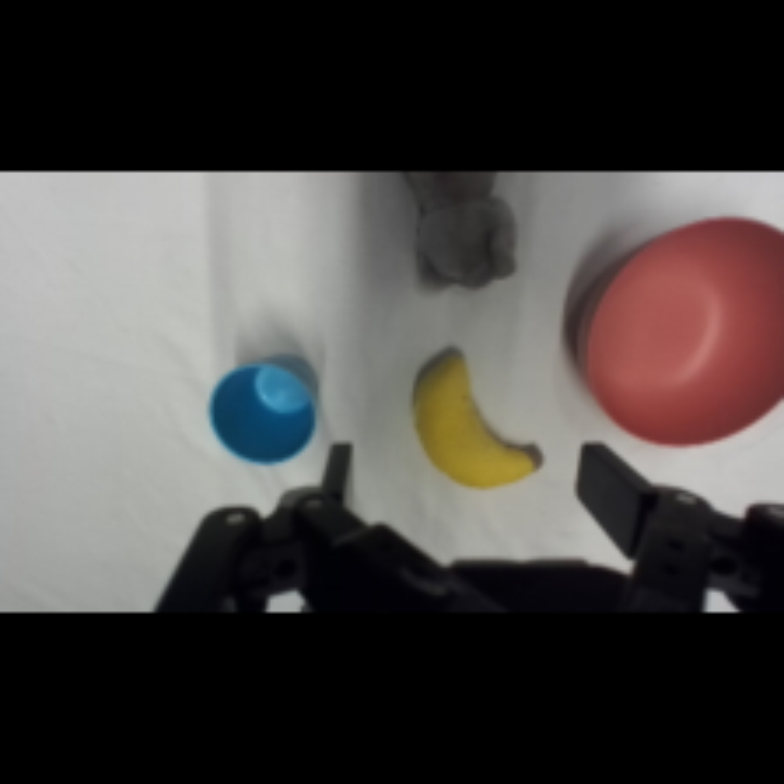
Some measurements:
A straight line from the banana at (x=453, y=435) to the blue cup at (x=264, y=414) would be 16.9 centimetres long.
Width-wise, the blue cup at (x=264, y=414) comes in at 8.5 centimetres.
